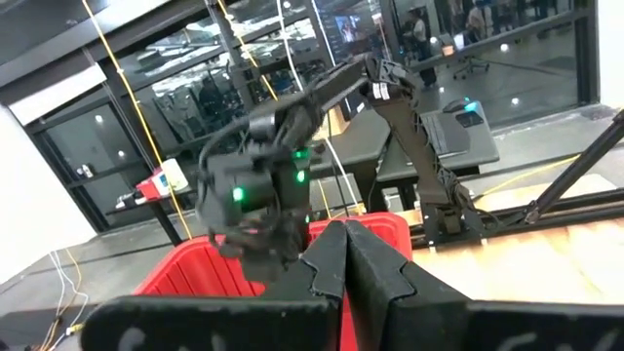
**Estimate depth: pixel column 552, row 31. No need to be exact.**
116 inches

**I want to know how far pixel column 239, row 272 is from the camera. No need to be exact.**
24 inches

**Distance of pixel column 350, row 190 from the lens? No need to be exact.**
42 inches

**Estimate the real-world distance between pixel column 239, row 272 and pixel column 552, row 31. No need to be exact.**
146 inches

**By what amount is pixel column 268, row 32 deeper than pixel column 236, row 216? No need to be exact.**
120 inches

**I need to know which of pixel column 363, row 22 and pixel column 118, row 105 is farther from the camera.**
Pixel column 118, row 105

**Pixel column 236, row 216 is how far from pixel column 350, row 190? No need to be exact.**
30 inches

